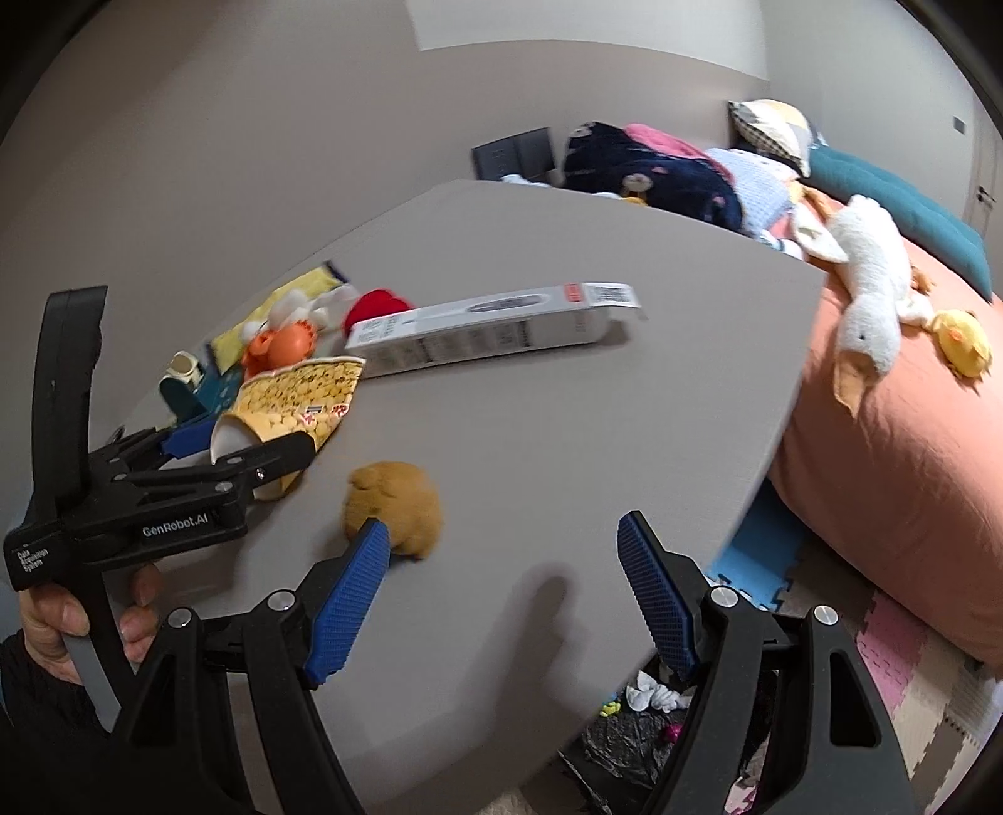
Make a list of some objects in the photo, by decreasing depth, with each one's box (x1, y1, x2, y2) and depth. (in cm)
1. dark blue clothing: [564, 122, 743, 232], 48.6 cm
2. red plush toy: [342, 289, 414, 339], 24.2 cm
3. orange toy: [242, 320, 317, 381], 22.8 cm
4. white cardboard box: [345, 283, 640, 377], 19.1 cm
5. brown plush toy: [344, 461, 443, 559], 12.7 cm

